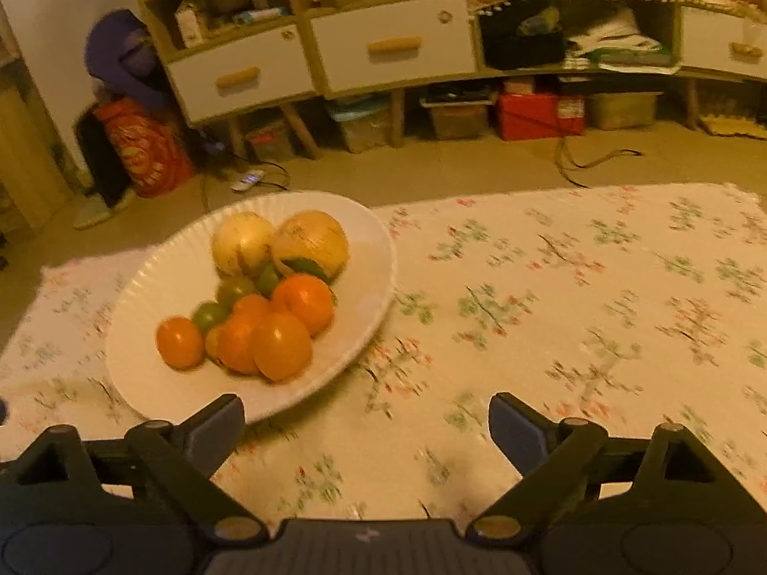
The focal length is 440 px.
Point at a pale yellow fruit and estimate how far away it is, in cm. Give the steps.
Location: (243, 239)
Endpoints: (241, 275), (243, 212)
Size in the image = √((243 − 241)² + (275 − 212)²) = 63 px
Physical size ≈ 4.7 cm
Depth = focal length × physical size ÷ size in the image = 440 × 4.7 ÷ 63 = 32.8 cm
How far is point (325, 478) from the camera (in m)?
0.215
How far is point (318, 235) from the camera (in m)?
0.275
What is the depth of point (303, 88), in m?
0.988
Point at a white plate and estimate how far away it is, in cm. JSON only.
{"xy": [177, 278], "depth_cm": 32.7}
